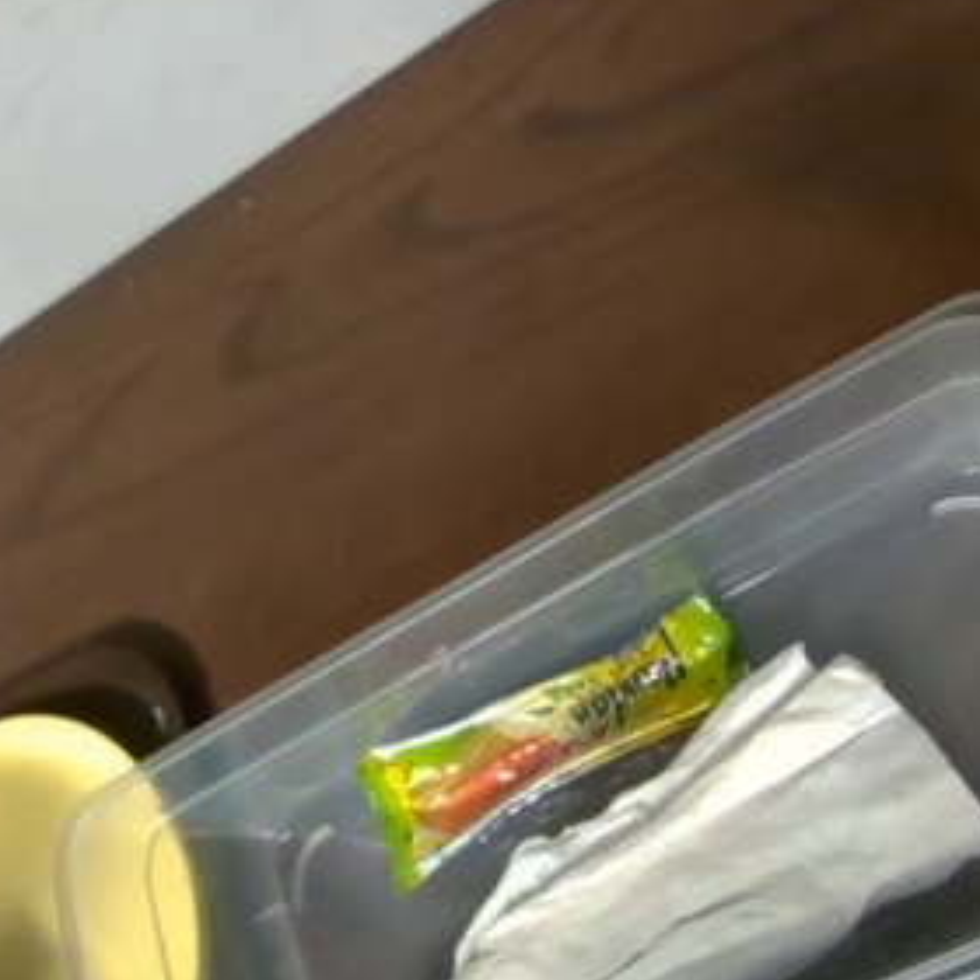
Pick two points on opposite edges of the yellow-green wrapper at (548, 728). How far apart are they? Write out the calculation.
True size: about 12.6 cm
Endpoints: (383, 825), (725, 626)
Size in the image = sqrt((725 - 383)^2 + (825 - 626)^2) = 396 px
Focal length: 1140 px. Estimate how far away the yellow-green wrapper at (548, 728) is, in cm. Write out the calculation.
Distance from the camera = focal length * true size / size in the image = 1140 * 12.6 / 396 = 36.3 cm
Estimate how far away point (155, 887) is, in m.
0.420
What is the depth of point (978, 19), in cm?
39.7
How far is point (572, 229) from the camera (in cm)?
44.8
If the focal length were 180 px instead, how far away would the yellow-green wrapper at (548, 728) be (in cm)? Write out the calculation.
Distance from the camera = focal length * true size / size in the image = 180 * 12.6 / 396 = 5.7 cm
